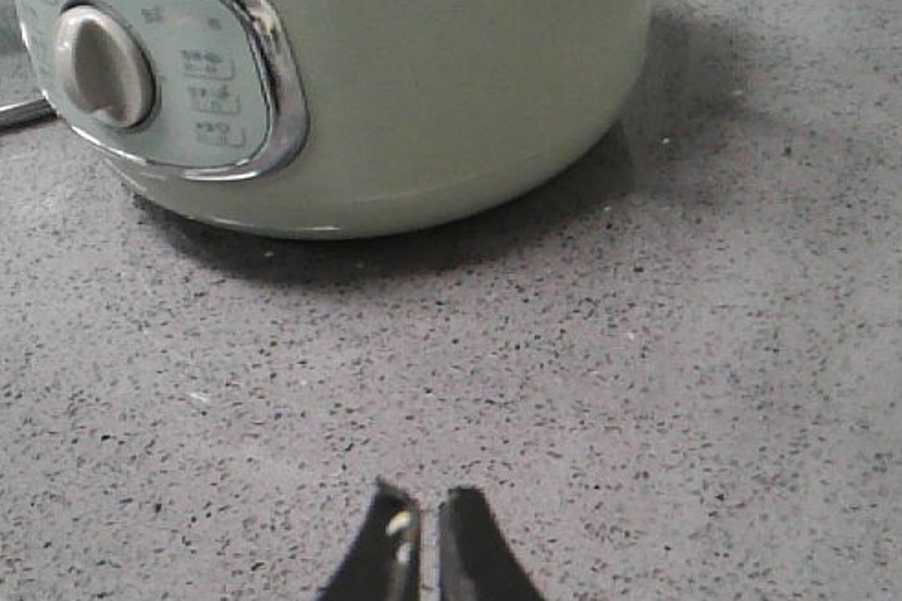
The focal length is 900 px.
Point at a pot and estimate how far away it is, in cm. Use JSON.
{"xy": [304, 61], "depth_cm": 26.5}
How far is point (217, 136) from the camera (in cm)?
28.0
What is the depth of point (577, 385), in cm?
28.2
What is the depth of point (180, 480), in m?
0.267
